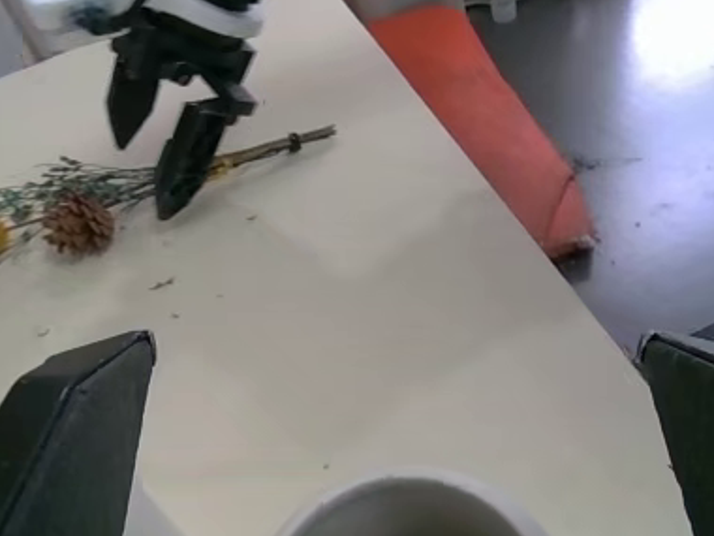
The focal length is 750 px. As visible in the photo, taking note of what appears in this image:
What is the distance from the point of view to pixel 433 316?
32.2cm

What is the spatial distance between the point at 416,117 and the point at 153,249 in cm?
16.5

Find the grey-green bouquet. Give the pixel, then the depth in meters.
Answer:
(40, 204), 0.459 meters

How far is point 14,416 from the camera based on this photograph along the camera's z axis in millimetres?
72

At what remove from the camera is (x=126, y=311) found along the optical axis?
14.73 inches

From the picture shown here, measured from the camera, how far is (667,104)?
1.469m

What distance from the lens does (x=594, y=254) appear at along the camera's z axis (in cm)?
126.0

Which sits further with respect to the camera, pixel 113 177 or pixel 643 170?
pixel 643 170

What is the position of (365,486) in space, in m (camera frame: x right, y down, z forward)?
(0.002, 0.040, 0.135)

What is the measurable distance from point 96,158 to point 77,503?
0.445 metres

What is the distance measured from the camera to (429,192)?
379 mm

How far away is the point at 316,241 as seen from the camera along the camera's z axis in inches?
14.77

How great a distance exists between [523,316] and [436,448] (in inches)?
2.74

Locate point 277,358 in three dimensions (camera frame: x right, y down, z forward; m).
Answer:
(-0.036, 0.041, 0.327)

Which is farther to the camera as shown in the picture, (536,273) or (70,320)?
(70,320)

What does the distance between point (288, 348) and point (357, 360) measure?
0.034 metres

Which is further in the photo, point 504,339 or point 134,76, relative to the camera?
point 134,76

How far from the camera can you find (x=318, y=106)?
1.508 ft
